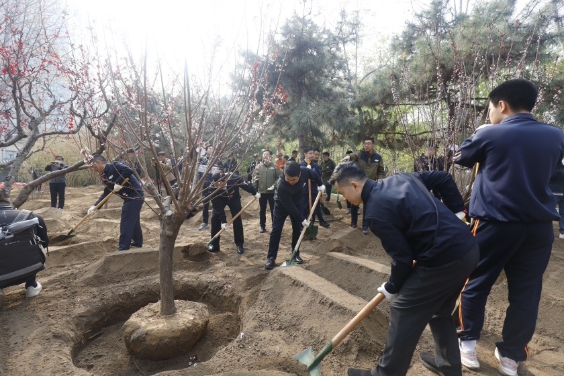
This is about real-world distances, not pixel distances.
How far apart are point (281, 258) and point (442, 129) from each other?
3.10 m

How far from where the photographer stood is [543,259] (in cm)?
235

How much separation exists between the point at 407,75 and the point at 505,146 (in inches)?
144

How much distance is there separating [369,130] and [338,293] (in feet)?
19.3

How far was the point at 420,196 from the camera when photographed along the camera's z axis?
208cm

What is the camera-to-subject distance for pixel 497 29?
18.5 ft

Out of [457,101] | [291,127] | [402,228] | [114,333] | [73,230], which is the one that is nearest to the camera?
[402,228]

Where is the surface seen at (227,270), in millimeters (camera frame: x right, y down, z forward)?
(-765, 1173, 4895)

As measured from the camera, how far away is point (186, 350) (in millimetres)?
3391

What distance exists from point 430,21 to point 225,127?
240 inches

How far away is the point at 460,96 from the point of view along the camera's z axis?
425cm

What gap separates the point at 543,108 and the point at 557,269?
304cm

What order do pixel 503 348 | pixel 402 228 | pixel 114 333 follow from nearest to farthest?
pixel 402 228, pixel 503 348, pixel 114 333

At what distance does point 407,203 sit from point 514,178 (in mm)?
848

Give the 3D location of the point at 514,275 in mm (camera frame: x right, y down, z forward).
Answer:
(1619, 610, 2408)

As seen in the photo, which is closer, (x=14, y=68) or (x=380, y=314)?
(x=380, y=314)

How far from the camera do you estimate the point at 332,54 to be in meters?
9.70

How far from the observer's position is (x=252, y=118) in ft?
13.4

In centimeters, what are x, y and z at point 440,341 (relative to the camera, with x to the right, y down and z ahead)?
(102, 99, 224)

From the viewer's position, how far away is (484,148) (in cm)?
239

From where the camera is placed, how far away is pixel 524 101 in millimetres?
2426

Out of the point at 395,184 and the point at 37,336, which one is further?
the point at 37,336

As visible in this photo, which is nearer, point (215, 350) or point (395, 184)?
point (395, 184)
